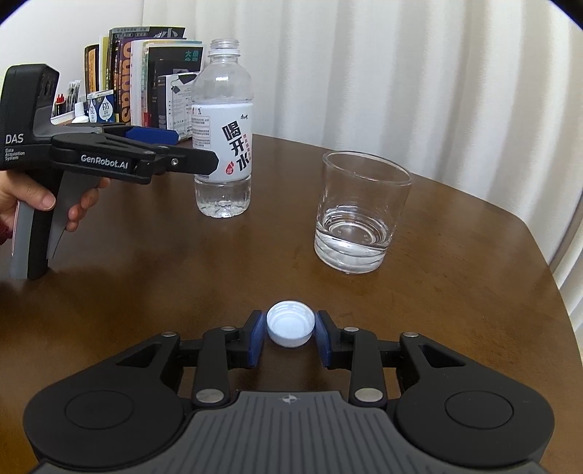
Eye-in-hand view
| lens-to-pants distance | not in view |
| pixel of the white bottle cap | (290, 323) |
